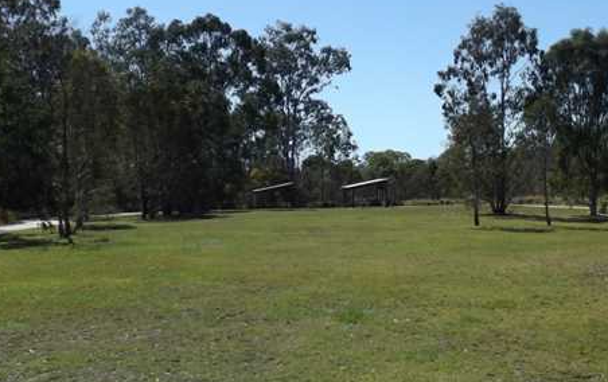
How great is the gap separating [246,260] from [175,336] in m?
9.22

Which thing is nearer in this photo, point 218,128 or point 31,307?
point 31,307

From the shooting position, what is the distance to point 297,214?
48.8 m

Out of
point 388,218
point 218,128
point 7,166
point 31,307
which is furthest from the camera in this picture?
point 218,128

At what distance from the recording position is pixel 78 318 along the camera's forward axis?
9.94 m

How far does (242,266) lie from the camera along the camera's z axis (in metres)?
16.1

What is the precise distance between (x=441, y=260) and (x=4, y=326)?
1122 centimetres

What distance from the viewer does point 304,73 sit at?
79098 mm

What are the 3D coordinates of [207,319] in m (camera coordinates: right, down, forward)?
(-1.34, 1.82, 9.60)

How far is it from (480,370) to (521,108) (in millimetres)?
42408

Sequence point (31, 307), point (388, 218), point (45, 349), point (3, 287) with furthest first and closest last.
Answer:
1. point (388, 218)
2. point (3, 287)
3. point (31, 307)
4. point (45, 349)

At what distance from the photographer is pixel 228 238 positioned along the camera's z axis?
2591cm

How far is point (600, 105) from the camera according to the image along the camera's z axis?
4741cm

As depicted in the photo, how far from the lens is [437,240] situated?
24638 millimetres

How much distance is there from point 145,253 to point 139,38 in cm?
5626

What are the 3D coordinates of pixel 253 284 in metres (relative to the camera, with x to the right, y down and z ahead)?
(-0.95, 1.82, 13.09)

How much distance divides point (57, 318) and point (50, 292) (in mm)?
2681

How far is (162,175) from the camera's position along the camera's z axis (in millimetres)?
49689

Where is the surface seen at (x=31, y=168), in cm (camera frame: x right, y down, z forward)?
(-1726, -145, 4431)

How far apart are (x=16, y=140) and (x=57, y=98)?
11.7m

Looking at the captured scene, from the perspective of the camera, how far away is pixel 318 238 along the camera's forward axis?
84.4ft

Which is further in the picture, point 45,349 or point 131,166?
point 131,166

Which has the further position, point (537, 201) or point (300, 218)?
point (537, 201)
